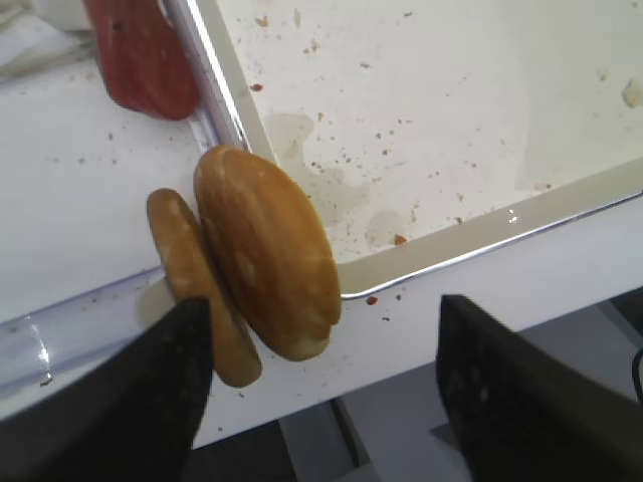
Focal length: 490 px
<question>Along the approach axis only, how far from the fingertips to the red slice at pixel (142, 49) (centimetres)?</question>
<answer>9.2 centimetres</answer>
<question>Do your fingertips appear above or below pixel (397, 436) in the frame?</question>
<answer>above</answer>
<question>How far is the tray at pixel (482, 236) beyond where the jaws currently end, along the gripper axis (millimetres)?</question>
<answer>119 millimetres</answer>
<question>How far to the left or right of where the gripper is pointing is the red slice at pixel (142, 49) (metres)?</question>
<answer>left by 0.067 metres</answer>
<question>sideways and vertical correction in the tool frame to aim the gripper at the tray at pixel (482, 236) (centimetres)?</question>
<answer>right by 7.9 centimetres / down by 2.7 centimetres</answer>
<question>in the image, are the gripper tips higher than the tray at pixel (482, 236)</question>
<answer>no</answer>
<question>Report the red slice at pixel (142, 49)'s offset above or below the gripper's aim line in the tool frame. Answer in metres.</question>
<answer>up by 0.061 metres</answer>
